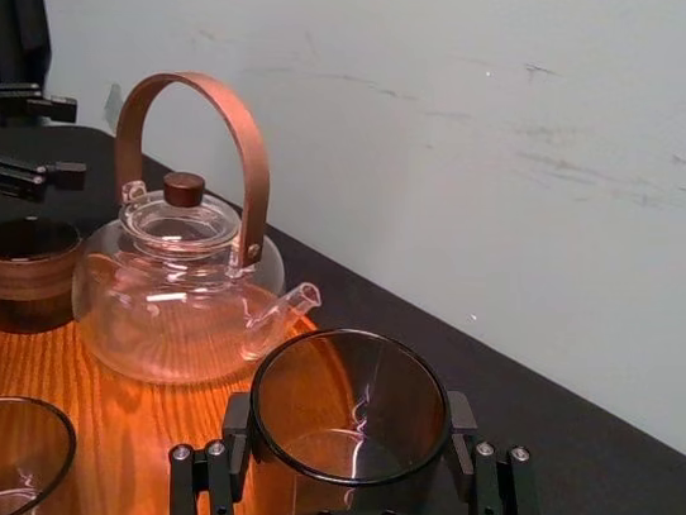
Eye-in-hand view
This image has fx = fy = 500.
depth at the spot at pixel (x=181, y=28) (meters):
0.625
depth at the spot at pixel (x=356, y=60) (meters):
0.467
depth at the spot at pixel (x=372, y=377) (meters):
0.196
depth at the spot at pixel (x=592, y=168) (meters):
0.360
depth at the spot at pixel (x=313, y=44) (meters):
0.495
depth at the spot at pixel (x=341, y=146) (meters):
0.504
